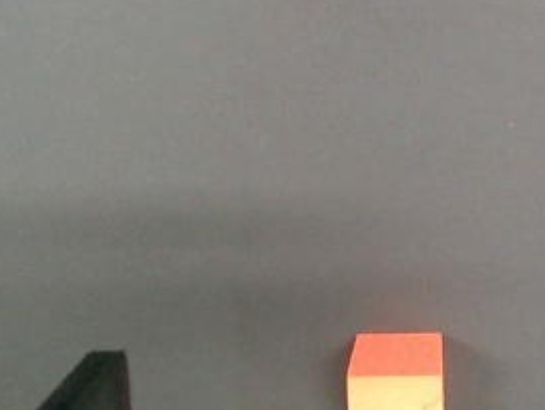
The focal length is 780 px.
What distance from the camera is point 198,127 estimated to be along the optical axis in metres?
0.551

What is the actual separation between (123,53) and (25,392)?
0.891ft

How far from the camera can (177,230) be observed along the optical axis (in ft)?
1.890

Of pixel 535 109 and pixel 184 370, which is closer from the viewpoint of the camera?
pixel 535 109

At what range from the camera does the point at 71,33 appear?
551 mm

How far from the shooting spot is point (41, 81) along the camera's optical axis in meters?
0.566

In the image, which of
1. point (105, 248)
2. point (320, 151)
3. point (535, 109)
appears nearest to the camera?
point (535, 109)

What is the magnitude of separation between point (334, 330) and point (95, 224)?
18.7 centimetres

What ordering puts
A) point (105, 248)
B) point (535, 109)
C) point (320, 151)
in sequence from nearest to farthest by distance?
point (535, 109) → point (320, 151) → point (105, 248)

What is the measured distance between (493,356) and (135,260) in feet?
0.870

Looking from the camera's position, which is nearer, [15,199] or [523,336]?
[523,336]

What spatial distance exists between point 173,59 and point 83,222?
13.8 centimetres

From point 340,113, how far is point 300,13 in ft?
0.240

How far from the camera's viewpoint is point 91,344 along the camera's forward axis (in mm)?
616

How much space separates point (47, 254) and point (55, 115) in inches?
4.05

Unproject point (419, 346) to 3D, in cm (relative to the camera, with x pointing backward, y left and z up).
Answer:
(-54.5, -10.2, -9.7)

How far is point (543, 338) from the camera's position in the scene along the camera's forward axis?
54.2 centimetres

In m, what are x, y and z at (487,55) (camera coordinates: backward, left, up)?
(-0.495, -0.142, 0.099)

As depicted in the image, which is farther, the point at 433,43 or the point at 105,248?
the point at 105,248

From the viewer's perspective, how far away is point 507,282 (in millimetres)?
536

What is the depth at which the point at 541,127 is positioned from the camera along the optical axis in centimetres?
50.1

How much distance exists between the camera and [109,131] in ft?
1.856

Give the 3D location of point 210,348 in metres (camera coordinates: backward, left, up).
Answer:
(-0.597, 0.043, -0.102)
